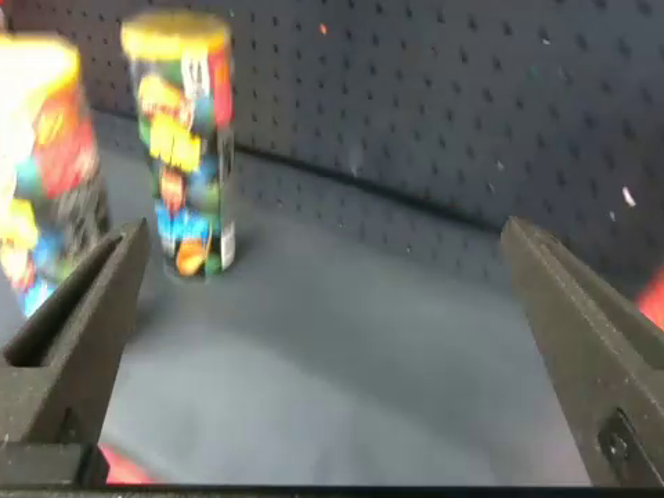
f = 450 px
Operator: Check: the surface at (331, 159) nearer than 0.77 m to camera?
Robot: Yes.
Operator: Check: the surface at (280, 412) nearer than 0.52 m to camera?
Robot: Yes.
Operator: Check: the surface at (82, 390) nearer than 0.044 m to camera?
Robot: No.
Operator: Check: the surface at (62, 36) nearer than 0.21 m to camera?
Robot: No.
